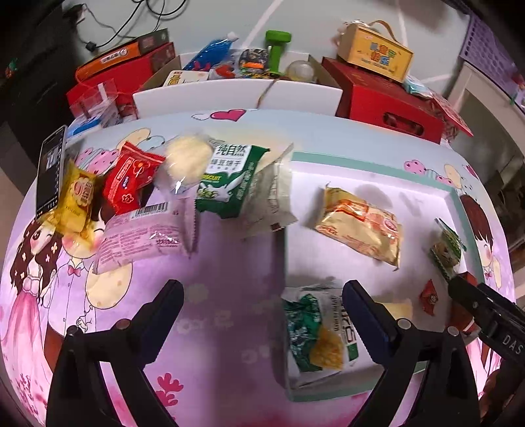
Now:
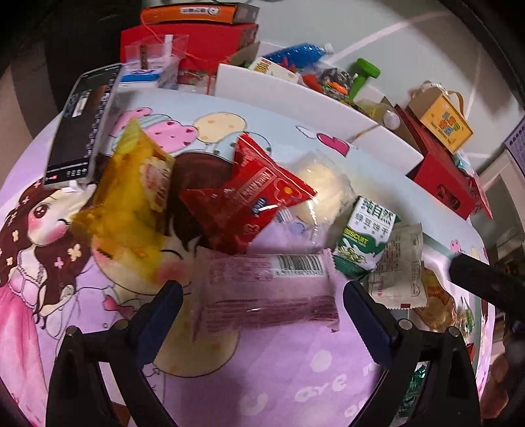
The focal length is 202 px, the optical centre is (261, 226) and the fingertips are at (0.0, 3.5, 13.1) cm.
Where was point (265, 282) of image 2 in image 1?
[124, 224]
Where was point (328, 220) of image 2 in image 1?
[193, 174]
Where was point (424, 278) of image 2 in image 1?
[324, 197]
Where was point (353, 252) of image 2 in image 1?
[208, 190]
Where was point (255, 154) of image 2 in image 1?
[128, 151]
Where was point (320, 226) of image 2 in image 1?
[182, 181]
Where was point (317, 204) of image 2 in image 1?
[172, 165]
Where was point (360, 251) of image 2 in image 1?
[214, 187]
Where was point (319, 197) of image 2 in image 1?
[176, 160]
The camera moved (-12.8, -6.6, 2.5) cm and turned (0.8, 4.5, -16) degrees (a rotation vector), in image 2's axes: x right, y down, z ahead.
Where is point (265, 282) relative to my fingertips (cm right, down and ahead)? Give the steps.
Same point in image 1: (124, 224)
Lens distortion: too large to triangulate
Depth: about 11.1 cm
Right of the camera = (x - centre x) * depth / focal length = (265 - 261) * 11.1 / 202 = 0.2 cm
Down from the camera = (y - centre y) * depth / focal length = (282 - 226) * 11.1 / 202 = 3.1 cm
Offset = (right, down, depth) - fingertips = (0.2, 3.1, 11.1) - (0.0, 3.5, 13.1) = (0.2, -0.4, -2.0) cm
Would the fingertips close on that exact spot? yes
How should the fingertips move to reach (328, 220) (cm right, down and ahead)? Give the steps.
Same point in image 1: (193, 174)
Lens distortion: small
With the camera's turn undone = (193, 174) rotated by (-0.8, -4.5, 16) degrees = (193, 156)
Disparity in x = 193 - 328 = -135 px
Pixels from centre = 193 - 261 = -68 px
Depth = (focal length * move right - pixels from centre * move ahead) / disparity = (202 * (-12.8) - (-68) * 2.5) / (-135) = (-2585.6 - (-170)) / (-135) = -2415.6 / (-135) = 17.9 cm
Right of the camera: about 6.2 cm
Down from the camera: about -0.5 cm
Offset = (right, down, depth) - fingertips = (6.2, -0.5, 17.9) - (0.0, 3.5, 13.1) = (6.2, -4.0, 4.8) cm
Would the fingertips close on that exact spot? no
